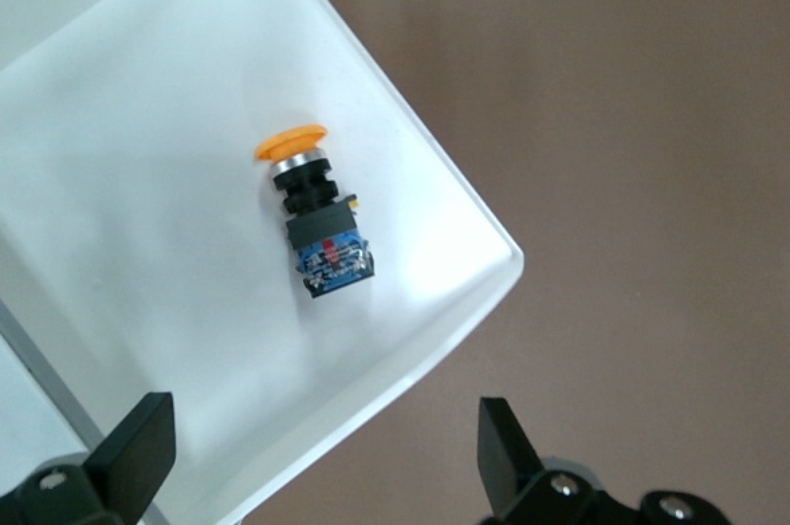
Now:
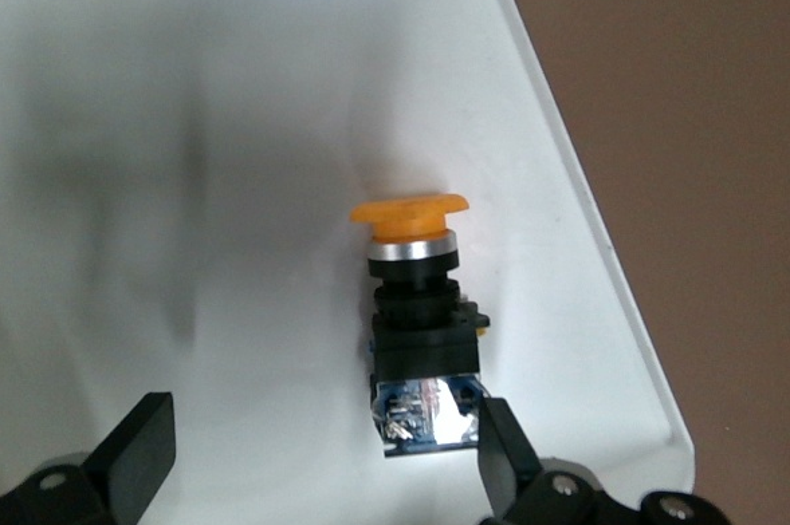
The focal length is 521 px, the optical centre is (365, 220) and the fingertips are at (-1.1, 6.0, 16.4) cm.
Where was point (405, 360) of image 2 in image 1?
[309, 231]
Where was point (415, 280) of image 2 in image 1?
[302, 181]
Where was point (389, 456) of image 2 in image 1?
[315, 296]
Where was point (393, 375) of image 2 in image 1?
[303, 243]
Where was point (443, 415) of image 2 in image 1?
[342, 261]
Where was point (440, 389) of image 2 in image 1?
[336, 244]
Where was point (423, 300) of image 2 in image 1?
[311, 192]
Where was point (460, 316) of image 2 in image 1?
[339, 198]
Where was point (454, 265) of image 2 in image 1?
[326, 168]
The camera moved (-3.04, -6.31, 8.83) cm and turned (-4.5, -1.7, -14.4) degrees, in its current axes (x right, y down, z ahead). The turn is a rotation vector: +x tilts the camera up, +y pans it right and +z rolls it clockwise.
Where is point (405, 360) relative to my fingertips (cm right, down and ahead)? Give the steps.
Same point in image 1: (309, 231)
Lens distortion: small
With the camera's turn undone = (309, 231) rotated by (4.5, 1.7, 14.4) degrees = (328, 178)
Disparity in y = 178 - 360 = -182 px
Pixels from centre = 178 - 220 = -42 px
Depth = (focal length * move down - pixels from centre * move ahead) / disparity = (521 * (-6.31) - (-42) * 8.83) / (-182) = (-3287.51 - (-370.86)) / (-182) = -2916.65 / (-182) = 16.0 cm
Right of the camera = (x - centre x) * depth / focal length = (405 - 365) * 16.0 / 521 = 1.2 cm
Down from the camera = (y - centre y) * depth / focal length = (360 - 220) * 16.0 / 521 = 4.3 cm
From the fingertips = (right, down, depth) - fingertips = (1.2, 4.3, 16.0) - (-1.1, 6.0, 16.4) = (2.3, -1.7, -0.4) cm
Between the fingers? maybe
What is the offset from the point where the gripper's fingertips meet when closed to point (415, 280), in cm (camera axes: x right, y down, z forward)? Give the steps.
Same point in image 1: (302, 181)
Lens distortion: small
With the camera's turn undone = (302, 181) rotated by (4.5, 1.7, 14.4) degrees = (334, 127)
Disparity in y = 127 - 280 = -153 px
Pixels from centre = 127 - 220 = -93 px
Depth = (focal length * move down - pixels from centre * move ahead) / disparity = (521 * (-6.31) - (-93) * 8.83) / (-153) = (-3287.51 - (-821.19)) / (-153) = -2466.32 / (-153) = 16.1 cm
Right of the camera = (x - centre x) * depth / focal length = (415 - 365) * 16.1 / 521 = 1.5 cm
Down from the camera = (y - centre y) * depth / focal length = (280 - 220) * 16.1 / 521 = 1.9 cm
From the fingertips = (right, down, depth) - fingertips = (1.5, 1.9, 16.1) - (-1.1, 6.0, 16.4) = (2.6, -4.1, -0.3) cm
Between the fingers? no
